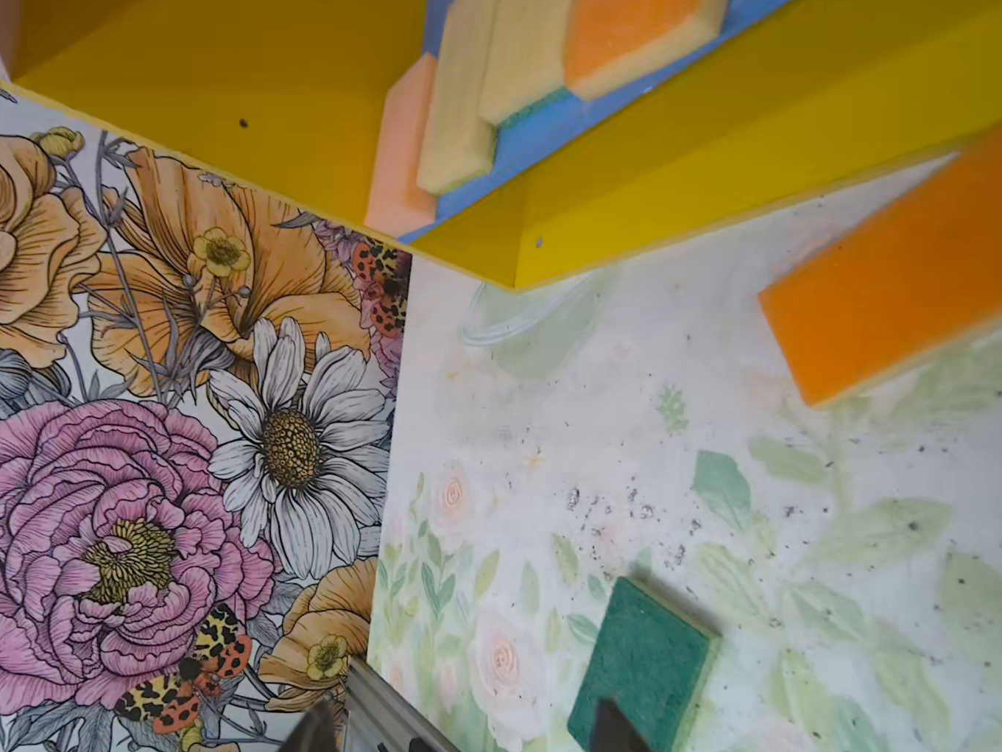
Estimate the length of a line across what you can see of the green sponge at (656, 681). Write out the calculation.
Actual size: about 7.1 cm
Endpoints: (591, 659), (695, 695)
Apparent size = sqrt((695 - 591)^2 + (695 - 659)^2) = 110 px
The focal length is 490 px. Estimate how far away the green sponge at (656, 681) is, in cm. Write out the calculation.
Depth = focal length * actual size / apparent size = 490 * 7.1 / 110 = 31.6 cm
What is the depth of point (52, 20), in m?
0.298
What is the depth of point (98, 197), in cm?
57.4
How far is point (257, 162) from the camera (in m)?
0.364
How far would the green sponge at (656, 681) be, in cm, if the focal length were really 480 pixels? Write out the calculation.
Depth = focal length * actual size / apparent size = 480 * 7.1 / 110 = 31.0 cm
